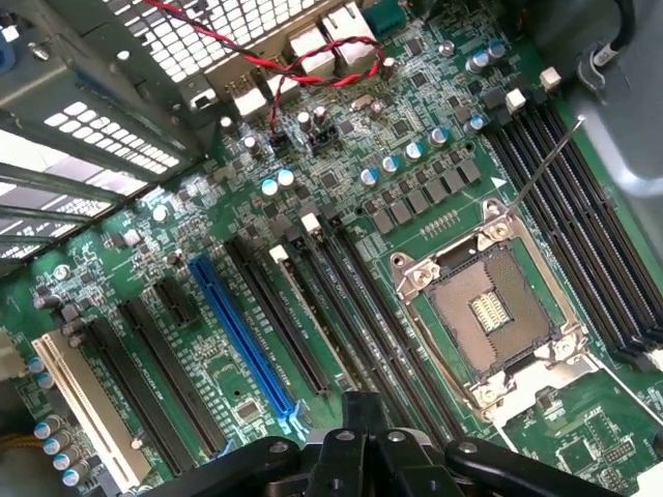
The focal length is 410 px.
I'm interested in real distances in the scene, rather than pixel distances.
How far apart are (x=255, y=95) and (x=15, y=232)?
0.121 meters

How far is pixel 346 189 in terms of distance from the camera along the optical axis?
0.211 metres

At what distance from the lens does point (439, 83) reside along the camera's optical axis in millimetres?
211

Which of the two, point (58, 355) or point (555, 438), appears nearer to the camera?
point (58, 355)

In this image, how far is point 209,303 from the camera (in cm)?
20.1

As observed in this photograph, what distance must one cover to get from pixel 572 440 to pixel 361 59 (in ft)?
0.731

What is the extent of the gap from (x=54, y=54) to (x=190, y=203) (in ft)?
0.370

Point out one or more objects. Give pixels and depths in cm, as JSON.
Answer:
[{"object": "CPU socket", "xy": [487, 311], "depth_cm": 21.3}, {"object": "green motherboard", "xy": [342, 186], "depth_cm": 21.1}]

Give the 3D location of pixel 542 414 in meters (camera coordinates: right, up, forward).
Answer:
(0.113, -0.086, 0.215)

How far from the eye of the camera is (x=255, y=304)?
0.691 ft

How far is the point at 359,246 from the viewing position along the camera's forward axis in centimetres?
21.2

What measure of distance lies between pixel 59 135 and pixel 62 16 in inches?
1.30

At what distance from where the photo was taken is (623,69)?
17.9 centimetres

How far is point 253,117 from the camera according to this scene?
0.669 feet

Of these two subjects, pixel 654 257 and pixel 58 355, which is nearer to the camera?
pixel 58 355

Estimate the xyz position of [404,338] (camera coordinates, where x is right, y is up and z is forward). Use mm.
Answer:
(38, -43, 207)

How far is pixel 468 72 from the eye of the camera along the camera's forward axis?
21.1 centimetres
